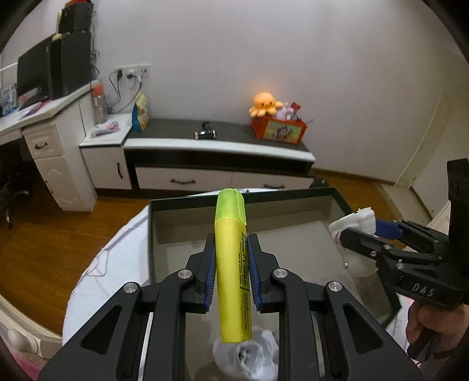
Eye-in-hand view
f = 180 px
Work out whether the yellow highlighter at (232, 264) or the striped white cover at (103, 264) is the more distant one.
striped white cover
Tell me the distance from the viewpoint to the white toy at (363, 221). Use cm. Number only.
14.4
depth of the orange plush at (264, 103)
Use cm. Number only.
98.4
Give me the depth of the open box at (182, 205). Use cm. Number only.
19.7
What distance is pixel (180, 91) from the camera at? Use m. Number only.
1.006
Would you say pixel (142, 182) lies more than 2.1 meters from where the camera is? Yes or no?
no
